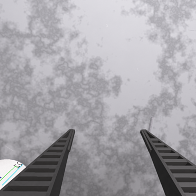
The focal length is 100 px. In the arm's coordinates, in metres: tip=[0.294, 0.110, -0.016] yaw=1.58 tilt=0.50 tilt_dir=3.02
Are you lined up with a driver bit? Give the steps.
Driver bit: pixel (151, 124)
Where the gripper would land: (103, 121)
Offset right in the image ≈ 0.074 m
Offset up in the image ≈ -0.004 m
Image right, in the arm's axes = (cos(yaw), sin(yaw)) = (cos(1.58), sin(1.58)) = (-0.009, 1.000)
Image up, in the arm's axes = (-sin(yaw), cos(yaw)) = (-1.000, -0.009)
Move = offset right · image right + offset up · image up = 0.074 · (-0.009, 1.000) + (-0.004) · (-1.000, -0.009) = (0.003, 0.074) m
Target = tip + move = (0.294, 0.110) + (0.003, 0.074) = (0.297, 0.184) m
Distance to move = √(0.003² + 0.074²) = 0.074 m
Lined up (within 0.02 m)? 0.074 ≥ 0.02, so no
